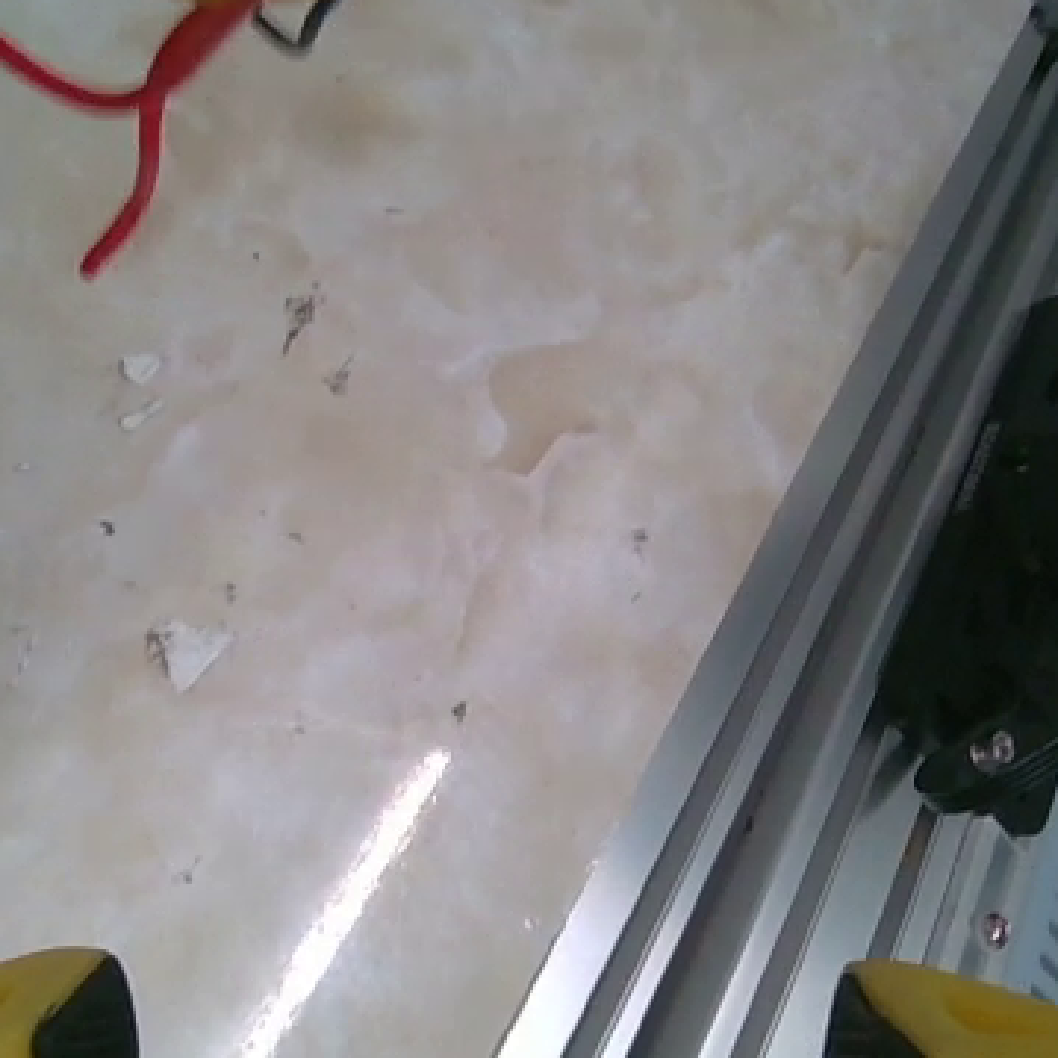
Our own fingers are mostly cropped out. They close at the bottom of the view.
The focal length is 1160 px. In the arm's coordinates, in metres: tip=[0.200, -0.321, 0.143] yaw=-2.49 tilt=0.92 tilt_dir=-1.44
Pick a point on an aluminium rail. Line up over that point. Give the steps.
Aluminium rail: pixel (814, 758)
Spot straight below the gripper: (66, 980)
Offset right in the picture: about 0.187 m
Offset up in the picture: about 0.055 m
Picture right, in the arm's axes = (cos(yaw), sin(yaw)) = (cos(-2.49), sin(-2.49)) = (-0.795, -0.606)
Picture up, in the arm's axes = (-sin(yaw), cos(yaw)) = (0.606, -0.795)
Move = offset right * picture right + offset up * picture up = 0.187 * (-0.795, -0.606) + 0.055 * (0.606, -0.795) = (-0.115, -0.157) m
Target = tip + move = (0.200, -0.321) + (-0.115, -0.157) = (0.085, -0.478) m
Distance to move = sqrt((-0.115)^2 + (-0.157)^2) = 0.195 m
Already lined up (within 0.02 m)? 0.195 >= 0.02, so no
